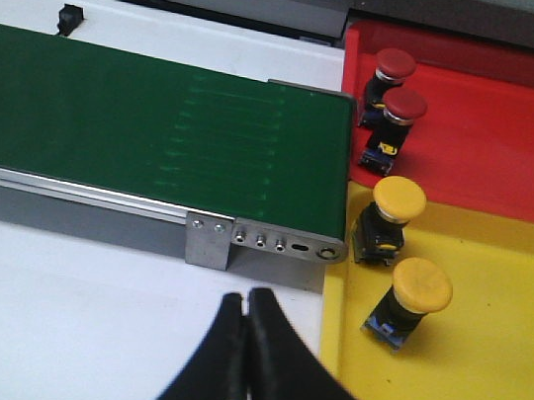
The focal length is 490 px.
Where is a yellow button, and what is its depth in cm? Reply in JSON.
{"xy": [421, 285], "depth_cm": 30.4}
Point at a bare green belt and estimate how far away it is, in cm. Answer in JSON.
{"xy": [54, 116], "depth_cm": 36.8}
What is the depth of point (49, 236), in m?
0.39
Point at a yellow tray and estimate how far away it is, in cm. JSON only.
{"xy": [477, 375], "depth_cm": 35.0}
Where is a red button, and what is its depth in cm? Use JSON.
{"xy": [396, 63], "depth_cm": 44.3}
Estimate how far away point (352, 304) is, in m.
0.38
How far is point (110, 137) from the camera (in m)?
0.36
